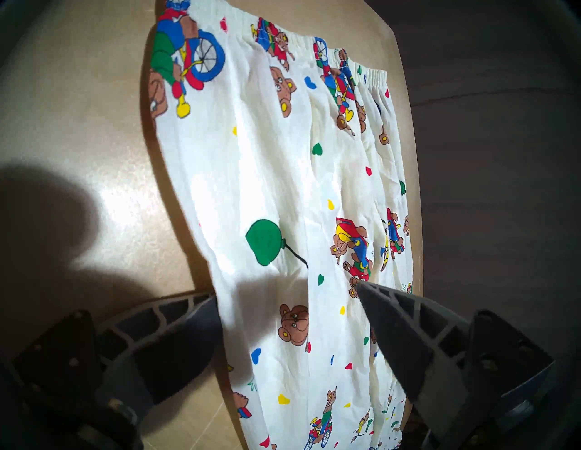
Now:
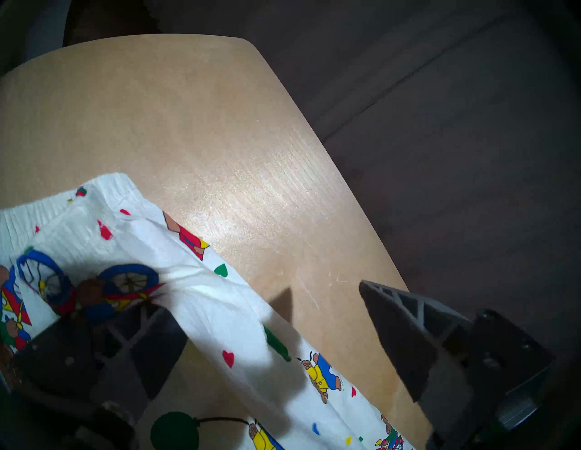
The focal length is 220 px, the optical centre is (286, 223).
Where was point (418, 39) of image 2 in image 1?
[473, 74]
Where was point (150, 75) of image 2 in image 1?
[374, 31]
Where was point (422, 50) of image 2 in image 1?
[472, 83]
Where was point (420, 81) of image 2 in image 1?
[461, 104]
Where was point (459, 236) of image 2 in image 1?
[441, 228]
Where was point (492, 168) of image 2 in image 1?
[485, 186]
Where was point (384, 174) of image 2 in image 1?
hidden
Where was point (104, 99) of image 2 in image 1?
[365, 33]
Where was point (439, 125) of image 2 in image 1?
[461, 140]
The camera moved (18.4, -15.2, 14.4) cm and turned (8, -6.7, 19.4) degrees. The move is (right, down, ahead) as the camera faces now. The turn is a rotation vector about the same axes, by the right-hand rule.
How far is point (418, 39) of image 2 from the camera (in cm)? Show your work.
Same point in image 1: (473, 74)
Lens distortion: too large to triangulate
Depth by eye ≈ 51.1 cm
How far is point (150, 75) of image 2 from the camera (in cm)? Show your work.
Same point in image 1: (374, 31)
Lens distortion: too large to triangulate
Depth by eye ≈ 16.3 cm
